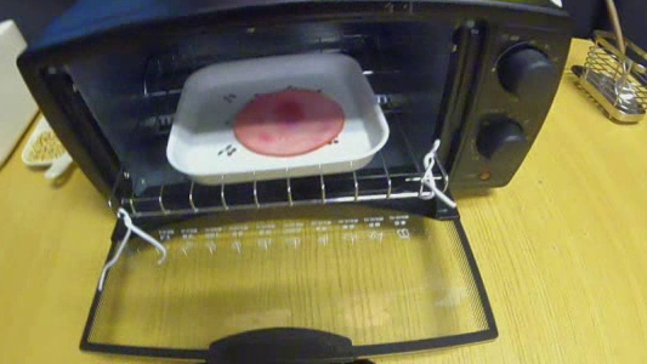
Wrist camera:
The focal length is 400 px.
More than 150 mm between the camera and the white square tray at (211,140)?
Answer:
yes
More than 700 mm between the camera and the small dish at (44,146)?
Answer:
no
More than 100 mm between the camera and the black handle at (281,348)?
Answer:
yes
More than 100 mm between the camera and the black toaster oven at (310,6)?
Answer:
yes
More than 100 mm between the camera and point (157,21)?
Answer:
yes
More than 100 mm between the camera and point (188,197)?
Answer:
yes
